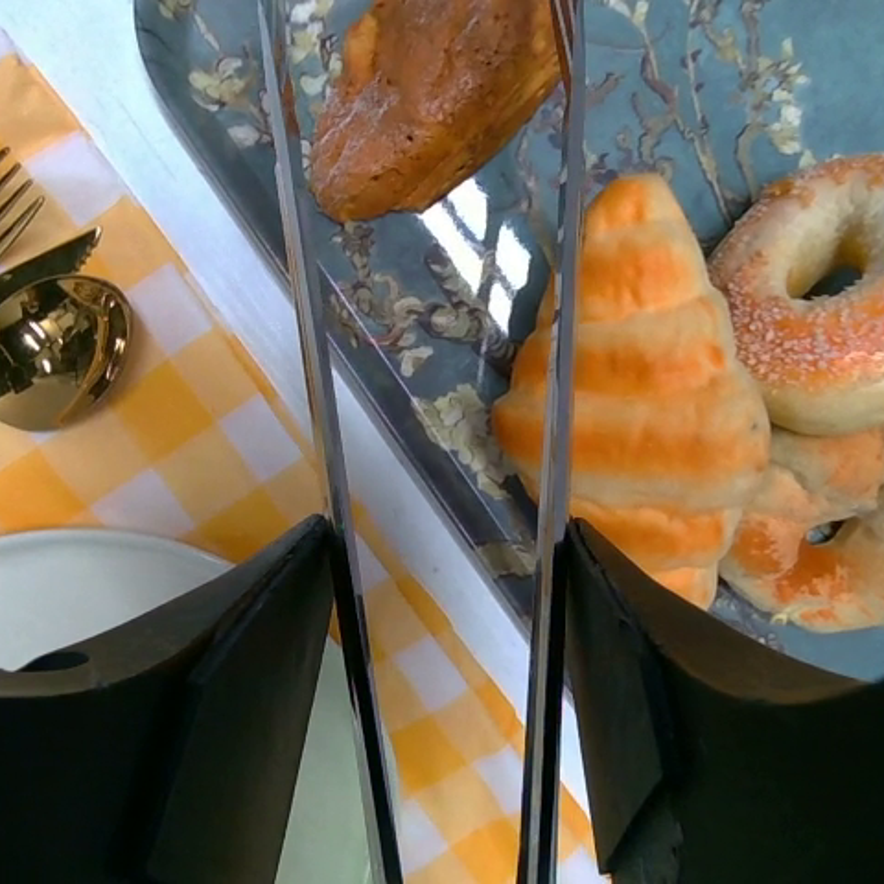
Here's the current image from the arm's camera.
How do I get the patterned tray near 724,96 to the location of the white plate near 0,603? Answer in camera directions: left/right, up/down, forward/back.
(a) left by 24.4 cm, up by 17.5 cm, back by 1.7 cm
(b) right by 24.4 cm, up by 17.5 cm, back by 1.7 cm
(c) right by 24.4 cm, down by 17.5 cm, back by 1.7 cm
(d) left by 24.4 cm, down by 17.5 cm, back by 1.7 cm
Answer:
(d) left by 24.4 cm, down by 17.5 cm, back by 1.7 cm
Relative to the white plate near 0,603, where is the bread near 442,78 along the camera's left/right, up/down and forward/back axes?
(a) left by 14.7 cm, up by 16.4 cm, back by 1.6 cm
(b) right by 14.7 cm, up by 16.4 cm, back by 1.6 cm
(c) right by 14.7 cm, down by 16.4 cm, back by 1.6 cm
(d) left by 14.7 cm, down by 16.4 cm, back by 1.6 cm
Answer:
(b) right by 14.7 cm, up by 16.4 cm, back by 1.6 cm
